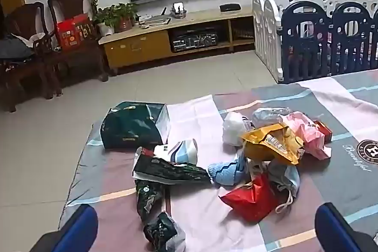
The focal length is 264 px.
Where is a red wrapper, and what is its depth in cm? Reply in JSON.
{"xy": [250, 196], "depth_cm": 39.6}
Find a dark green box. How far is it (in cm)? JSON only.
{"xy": [134, 125], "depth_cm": 59.3}
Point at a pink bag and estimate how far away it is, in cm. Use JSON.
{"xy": [306, 130], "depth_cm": 48.0}
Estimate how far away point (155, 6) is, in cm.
254.2
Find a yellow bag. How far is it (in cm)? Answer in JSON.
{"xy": [270, 140], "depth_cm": 39.9}
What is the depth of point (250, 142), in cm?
41.4
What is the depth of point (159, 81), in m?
2.232
